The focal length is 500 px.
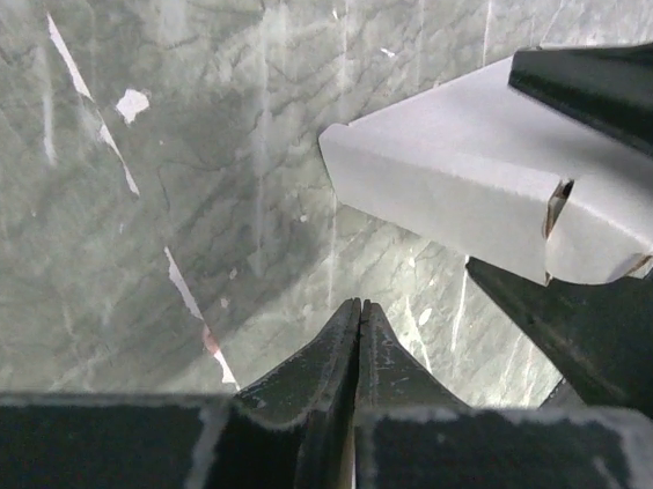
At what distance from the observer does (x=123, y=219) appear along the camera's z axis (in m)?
0.13

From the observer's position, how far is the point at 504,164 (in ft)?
0.38

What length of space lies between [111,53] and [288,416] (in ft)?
0.32

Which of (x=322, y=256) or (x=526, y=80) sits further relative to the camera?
(x=322, y=256)

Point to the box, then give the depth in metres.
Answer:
[471, 179], 0.117 metres

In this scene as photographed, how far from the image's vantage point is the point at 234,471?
40mm

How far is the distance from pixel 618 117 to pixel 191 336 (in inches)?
4.90

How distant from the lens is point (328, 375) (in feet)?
0.29

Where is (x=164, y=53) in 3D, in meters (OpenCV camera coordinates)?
(-0.039, -0.047, 0.128)

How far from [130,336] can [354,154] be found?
80mm

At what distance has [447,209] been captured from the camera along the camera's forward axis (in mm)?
129

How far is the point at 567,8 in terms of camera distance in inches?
9.09

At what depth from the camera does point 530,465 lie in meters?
0.03

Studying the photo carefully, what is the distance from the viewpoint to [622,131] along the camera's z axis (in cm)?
9.6

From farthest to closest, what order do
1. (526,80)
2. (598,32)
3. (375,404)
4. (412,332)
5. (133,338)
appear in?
1. (598,32)
2. (412,332)
3. (133,338)
4. (526,80)
5. (375,404)

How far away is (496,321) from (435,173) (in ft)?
0.51

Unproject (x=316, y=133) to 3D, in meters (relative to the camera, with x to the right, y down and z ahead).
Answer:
(-0.003, -0.035, 0.161)
